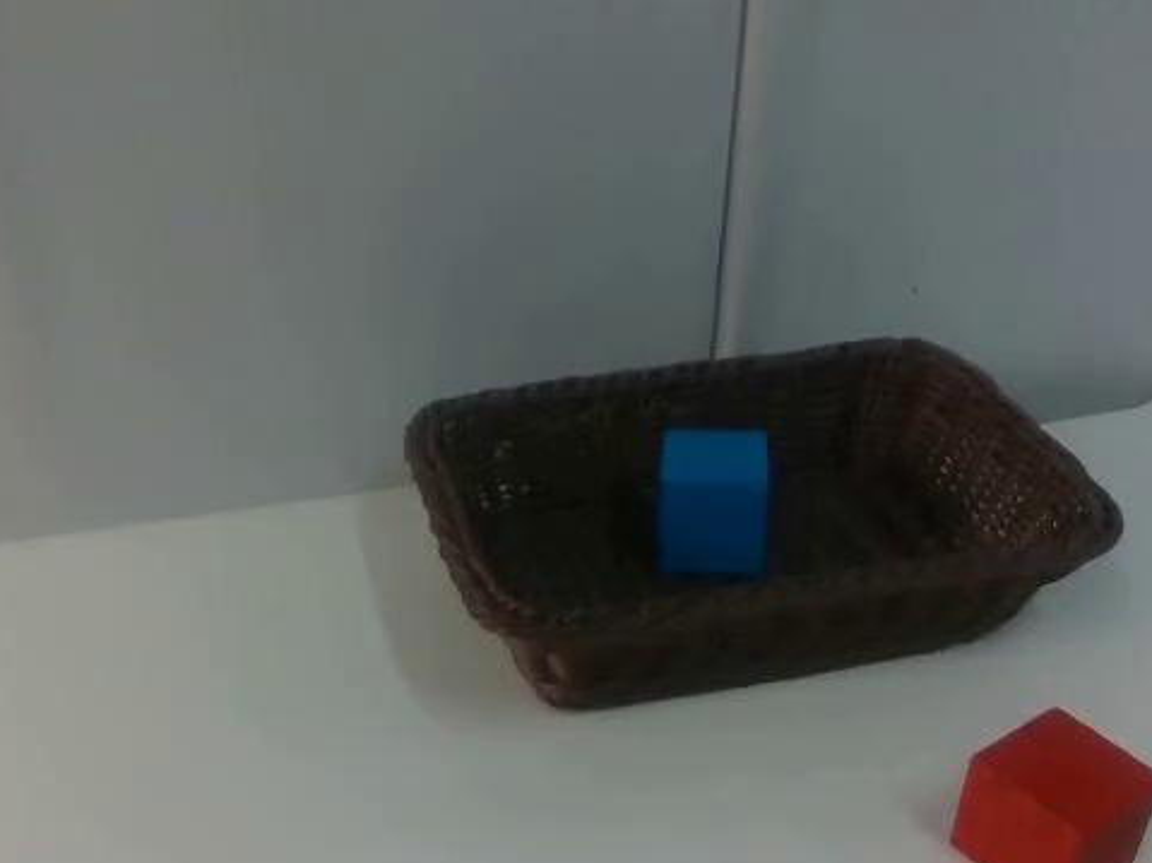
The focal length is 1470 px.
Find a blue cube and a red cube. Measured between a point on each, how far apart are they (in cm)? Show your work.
Blue cube: pixel (710, 465), depth ≈ 67.2 cm
Red cube: pixel (1059, 801), depth ≈ 53.6 cm
Difference across the image ≈ 17.0 cm
Depth difference = 67.2 - 53.6 = 13.6 cm
Straight-line distance = √(difference across the image² + depth difference²) = √(17.0² + 13.6²) = 21.8 cm
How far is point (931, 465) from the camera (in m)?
0.745
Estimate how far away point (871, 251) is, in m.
0.769
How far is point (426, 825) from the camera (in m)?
0.597
